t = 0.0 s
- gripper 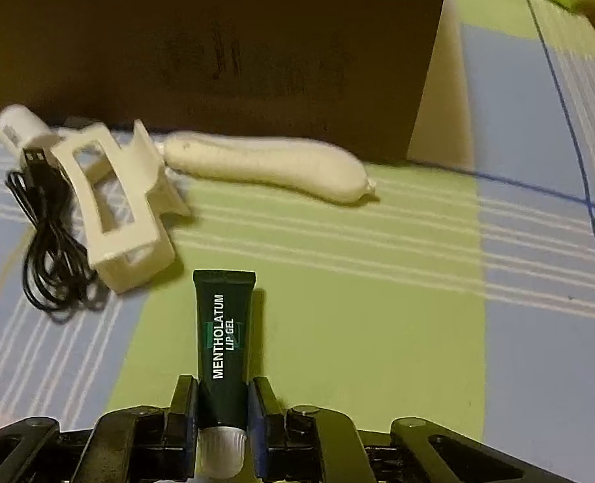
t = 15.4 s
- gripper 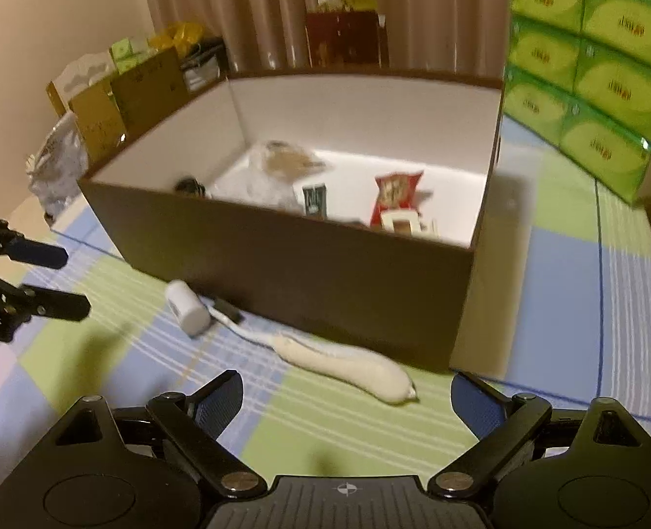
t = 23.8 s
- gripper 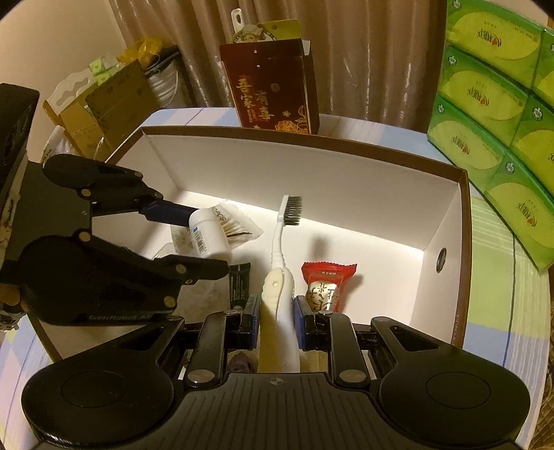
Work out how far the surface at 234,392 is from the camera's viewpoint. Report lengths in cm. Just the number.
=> 5.1
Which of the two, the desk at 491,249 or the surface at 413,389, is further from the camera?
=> desk at 491,249
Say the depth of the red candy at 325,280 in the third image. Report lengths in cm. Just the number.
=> 21.9
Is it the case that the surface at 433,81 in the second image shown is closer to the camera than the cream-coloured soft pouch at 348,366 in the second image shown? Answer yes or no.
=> no
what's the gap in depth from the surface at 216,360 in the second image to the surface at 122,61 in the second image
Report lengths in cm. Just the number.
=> 85.1
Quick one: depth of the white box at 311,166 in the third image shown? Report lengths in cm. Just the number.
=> 21.3
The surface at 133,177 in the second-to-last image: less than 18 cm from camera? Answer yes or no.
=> no
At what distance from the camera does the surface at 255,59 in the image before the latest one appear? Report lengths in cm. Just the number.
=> 130.6
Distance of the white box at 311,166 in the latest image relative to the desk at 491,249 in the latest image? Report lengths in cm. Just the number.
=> 23.0
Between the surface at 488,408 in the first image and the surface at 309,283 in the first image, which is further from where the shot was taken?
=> surface at 309,283 in the first image
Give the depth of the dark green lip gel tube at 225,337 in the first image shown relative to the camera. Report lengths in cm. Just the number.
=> 13.2
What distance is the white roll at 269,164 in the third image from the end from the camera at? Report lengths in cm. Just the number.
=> 23.0
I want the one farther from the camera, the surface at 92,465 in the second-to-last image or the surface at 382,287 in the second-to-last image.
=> surface at 382,287 in the second-to-last image
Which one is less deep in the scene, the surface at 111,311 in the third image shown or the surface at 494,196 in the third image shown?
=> surface at 111,311 in the third image shown
